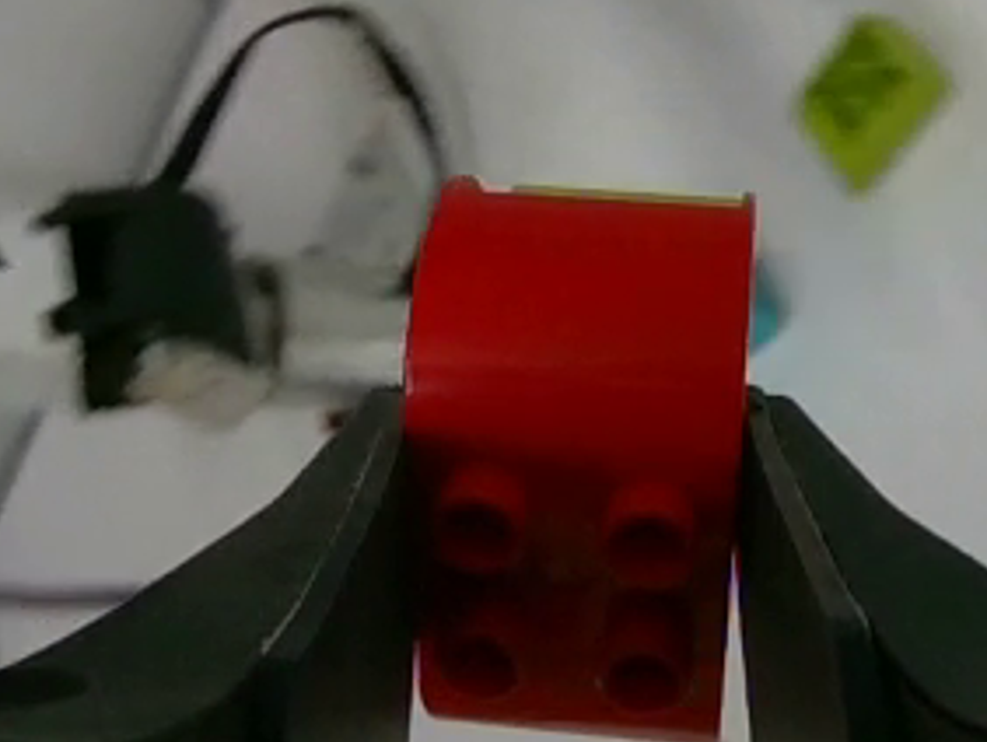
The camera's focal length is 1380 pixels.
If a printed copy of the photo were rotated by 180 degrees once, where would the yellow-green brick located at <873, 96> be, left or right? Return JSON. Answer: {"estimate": "left"}
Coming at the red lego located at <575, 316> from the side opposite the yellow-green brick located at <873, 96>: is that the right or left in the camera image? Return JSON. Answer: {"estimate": "left"}
